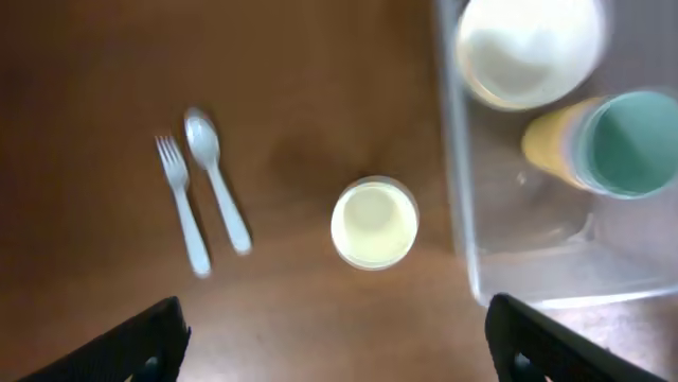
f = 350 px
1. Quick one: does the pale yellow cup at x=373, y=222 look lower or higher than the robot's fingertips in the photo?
higher
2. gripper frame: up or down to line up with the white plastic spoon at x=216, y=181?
down
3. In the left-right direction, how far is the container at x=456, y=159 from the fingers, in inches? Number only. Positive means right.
5.0
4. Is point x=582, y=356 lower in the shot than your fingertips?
yes
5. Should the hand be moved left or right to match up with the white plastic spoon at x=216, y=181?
left
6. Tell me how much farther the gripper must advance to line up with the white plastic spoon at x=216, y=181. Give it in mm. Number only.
287
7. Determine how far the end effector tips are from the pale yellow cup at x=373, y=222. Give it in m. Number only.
0.221
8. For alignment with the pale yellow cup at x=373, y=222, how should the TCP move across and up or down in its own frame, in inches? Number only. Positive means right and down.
[1.2, 3.6]
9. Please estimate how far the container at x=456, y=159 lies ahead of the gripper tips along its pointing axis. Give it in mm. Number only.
284
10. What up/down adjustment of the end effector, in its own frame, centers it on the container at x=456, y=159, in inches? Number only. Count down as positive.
2.4
